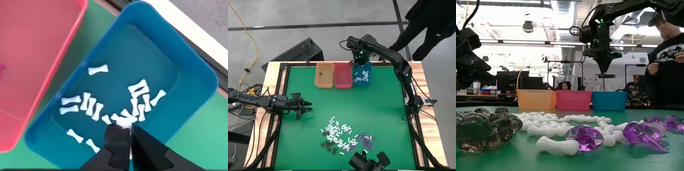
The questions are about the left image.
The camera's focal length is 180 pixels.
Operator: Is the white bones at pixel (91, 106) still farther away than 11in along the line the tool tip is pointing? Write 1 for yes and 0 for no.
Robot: 0
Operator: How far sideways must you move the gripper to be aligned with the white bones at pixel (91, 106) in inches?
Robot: 1.5in left
